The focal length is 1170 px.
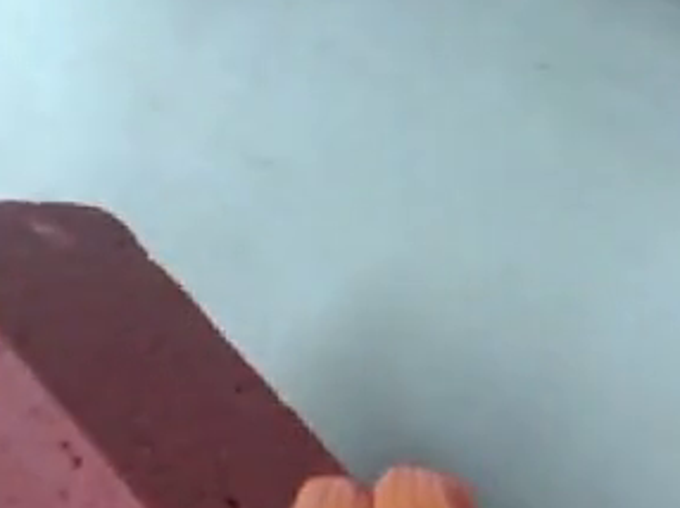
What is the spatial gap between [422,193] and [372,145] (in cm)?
1.4

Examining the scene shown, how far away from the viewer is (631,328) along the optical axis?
0.671ft

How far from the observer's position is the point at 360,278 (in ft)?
0.728

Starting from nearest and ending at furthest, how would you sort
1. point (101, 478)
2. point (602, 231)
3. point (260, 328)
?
point (101, 478) → point (602, 231) → point (260, 328)

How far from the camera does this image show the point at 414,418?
0.713 ft

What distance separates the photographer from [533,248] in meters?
0.211

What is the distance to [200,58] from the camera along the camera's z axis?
234 mm

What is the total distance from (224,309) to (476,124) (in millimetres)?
61

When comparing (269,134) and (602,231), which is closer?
(602,231)

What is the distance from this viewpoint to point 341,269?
8.79 inches

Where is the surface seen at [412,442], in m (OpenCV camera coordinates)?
(0.014, 0.035, 0.217)

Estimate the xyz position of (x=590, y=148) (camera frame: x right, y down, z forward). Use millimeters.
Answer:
(45, -19, 208)

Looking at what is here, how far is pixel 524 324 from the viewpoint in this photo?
0.693ft

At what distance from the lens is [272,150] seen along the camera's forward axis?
229 mm

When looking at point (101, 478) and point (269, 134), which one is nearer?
point (101, 478)

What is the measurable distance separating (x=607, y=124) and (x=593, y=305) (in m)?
0.032

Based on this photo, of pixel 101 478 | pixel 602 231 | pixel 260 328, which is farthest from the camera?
pixel 260 328

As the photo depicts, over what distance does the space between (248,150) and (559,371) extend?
0.074m

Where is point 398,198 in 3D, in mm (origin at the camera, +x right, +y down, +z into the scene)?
(11, -11, 220)

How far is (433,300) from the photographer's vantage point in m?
0.217

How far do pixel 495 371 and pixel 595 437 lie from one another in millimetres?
21

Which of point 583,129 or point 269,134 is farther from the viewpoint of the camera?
point 269,134

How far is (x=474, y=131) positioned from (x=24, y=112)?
0.311 feet
